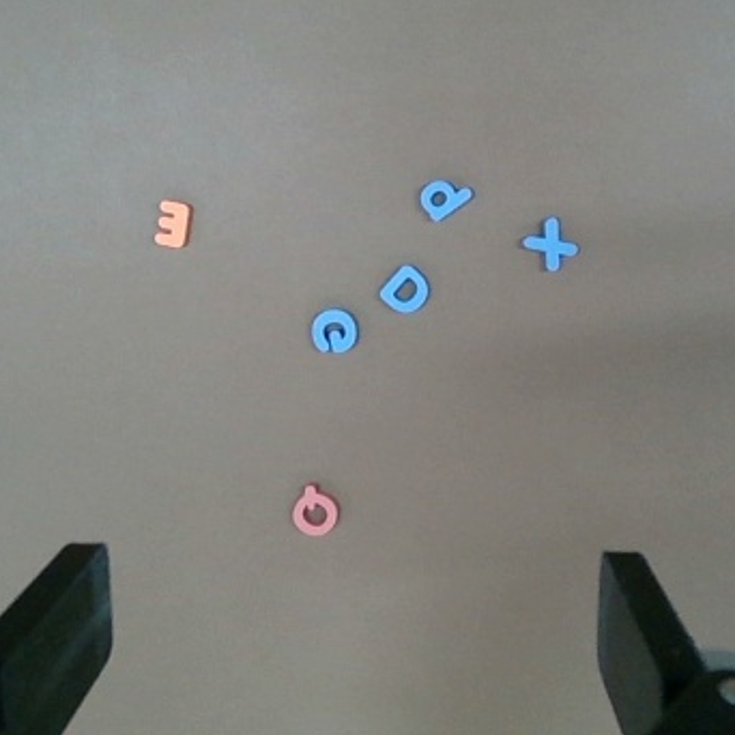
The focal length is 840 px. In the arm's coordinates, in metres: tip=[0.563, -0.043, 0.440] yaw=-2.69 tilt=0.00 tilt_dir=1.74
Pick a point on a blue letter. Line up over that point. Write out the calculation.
Blue letter: at (409, 276)
Where the gripper would land: (395, 307)
Offset right in the image ≈ 0.010 m
Offset up in the image ≈ 0.023 m
Image right, in the arm's axes = (cos(yaw), sin(yaw)) = (cos(-2.69), sin(-2.69)) = (-0.900, -0.436)
Image up, in the arm's axes = (-sin(yaw), cos(yaw)) = (0.436, -0.900)
Move = offset right × image right + offset up × image up = 0.010 × (-0.900, -0.436) + 0.023 × (0.436, -0.900) = (0.001, -0.025) m
New position = tip + move = (0.563, -0.043) + (0.001, -0.025) = (0.564, -0.068) m
Length of the move = √(0.001² + (-0.025)²) = 0.025 m
Lined up before moving (within 0.02 m)? 0.025 ≥ 0.02, so no
